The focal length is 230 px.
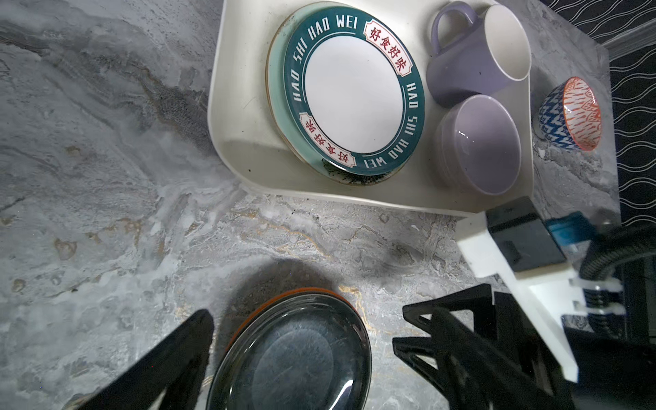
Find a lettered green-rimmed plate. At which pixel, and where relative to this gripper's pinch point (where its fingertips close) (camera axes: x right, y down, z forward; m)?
(355, 93), offset (0.038, -0.164, 0.181)

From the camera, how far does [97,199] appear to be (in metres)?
0.19

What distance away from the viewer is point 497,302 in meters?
0.19

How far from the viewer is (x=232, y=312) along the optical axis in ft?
0.72

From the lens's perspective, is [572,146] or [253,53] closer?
[253,53]

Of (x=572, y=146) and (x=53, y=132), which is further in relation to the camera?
(x=572, y=146)

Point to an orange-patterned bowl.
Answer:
[571, 113]

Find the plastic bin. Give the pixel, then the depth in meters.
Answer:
[242, 88], 0.237 meters

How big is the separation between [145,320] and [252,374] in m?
0.10

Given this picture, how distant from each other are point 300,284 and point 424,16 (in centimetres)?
35.0

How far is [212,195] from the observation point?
0.22 metres

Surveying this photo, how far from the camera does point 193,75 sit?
223 millimetres

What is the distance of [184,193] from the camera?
0.694 feet

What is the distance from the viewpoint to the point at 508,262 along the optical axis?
0.14 meters

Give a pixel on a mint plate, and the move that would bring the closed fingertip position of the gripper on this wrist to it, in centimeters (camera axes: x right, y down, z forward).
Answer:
(275,81), offset (-4.7, -15.4, 13.3)

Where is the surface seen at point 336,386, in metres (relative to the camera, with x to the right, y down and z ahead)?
(0.013, 0.183, 0.234)

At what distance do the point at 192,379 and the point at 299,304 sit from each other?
0.14 meters

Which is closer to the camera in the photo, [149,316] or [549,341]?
[549,341]

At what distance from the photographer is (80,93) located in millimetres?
191

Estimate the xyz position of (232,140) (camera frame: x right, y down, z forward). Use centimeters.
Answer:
(-9.1, -5.0, 22.9)

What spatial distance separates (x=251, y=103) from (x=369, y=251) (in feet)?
0.67
